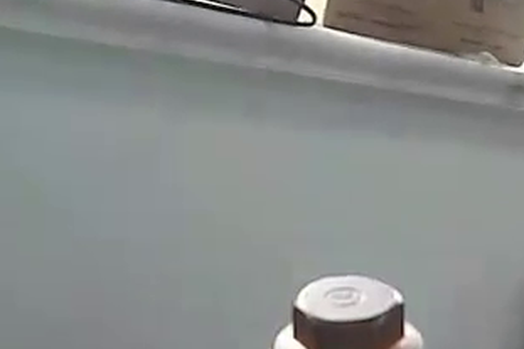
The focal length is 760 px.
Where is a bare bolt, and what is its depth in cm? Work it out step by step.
Location: (346, 317)
Edges: (294, 319), (403, 319)
Apparent span = 403 - 294 = 109 px
Physical span ~ 1.6 cm
Distance = focal length * physical span / apparent span = 760 * 1.6 / 109 = 11.2 cm
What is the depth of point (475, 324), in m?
0.68
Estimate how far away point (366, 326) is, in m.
0.11
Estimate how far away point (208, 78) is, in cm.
48.0
